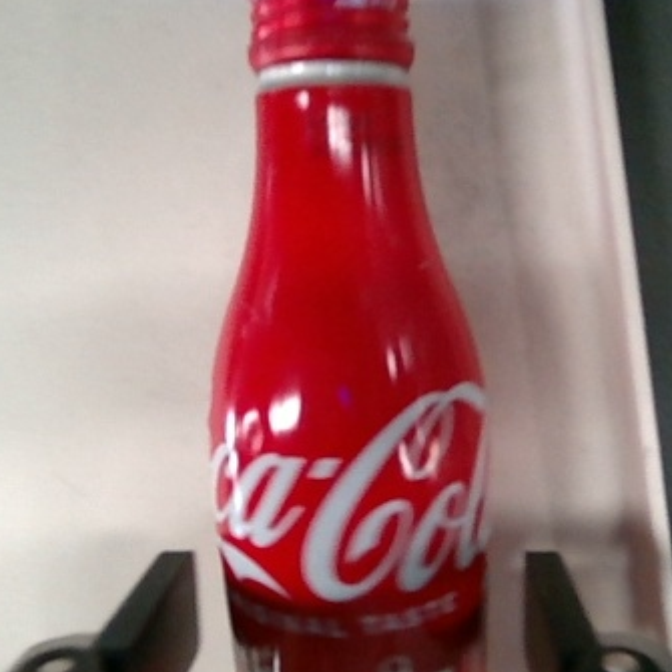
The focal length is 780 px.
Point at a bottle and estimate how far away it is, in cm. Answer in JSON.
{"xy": [350, 418], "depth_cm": 12.3}
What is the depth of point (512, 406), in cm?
17.4
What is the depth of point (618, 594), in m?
0.17
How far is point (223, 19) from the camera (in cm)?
17.7
